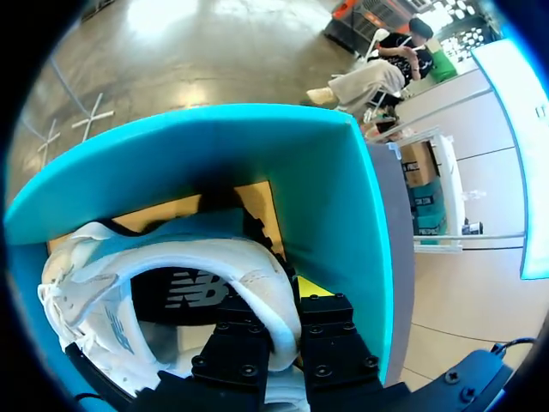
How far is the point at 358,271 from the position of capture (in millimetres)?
103

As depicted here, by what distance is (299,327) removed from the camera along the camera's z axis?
0.231 ft

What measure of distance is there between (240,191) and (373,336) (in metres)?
0.18

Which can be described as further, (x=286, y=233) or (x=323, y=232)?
(x=286, y=233)

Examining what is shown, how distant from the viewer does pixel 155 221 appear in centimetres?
15.1

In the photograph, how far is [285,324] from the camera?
0.219 feet

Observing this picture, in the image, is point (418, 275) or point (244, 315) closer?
point (244, 315)

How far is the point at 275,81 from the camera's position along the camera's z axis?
44.45 inches

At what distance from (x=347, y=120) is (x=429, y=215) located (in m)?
1.32

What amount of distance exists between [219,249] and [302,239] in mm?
98

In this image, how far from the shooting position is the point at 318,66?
135.1 cm

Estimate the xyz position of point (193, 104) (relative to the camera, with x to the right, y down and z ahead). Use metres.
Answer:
(-0.583, -0.669, 0.877)

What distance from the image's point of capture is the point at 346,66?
1556mm

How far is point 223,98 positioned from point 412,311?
4.578 ft

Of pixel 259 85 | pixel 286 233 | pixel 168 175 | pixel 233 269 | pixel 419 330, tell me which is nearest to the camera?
pixel 233 269

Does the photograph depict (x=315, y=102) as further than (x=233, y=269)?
Yes

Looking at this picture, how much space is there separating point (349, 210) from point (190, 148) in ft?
0.30

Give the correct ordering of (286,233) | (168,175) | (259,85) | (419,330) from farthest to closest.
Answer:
(419,330) > (259,85) > (286,233) > (168,175)

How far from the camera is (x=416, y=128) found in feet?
4.18

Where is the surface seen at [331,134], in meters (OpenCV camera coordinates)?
(0.025, -0.043, 0.093)

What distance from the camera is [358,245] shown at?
0.10 metres

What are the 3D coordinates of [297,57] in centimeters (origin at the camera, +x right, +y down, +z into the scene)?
(10.1, -146.8, 125.6)

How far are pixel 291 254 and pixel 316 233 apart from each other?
0.211ft
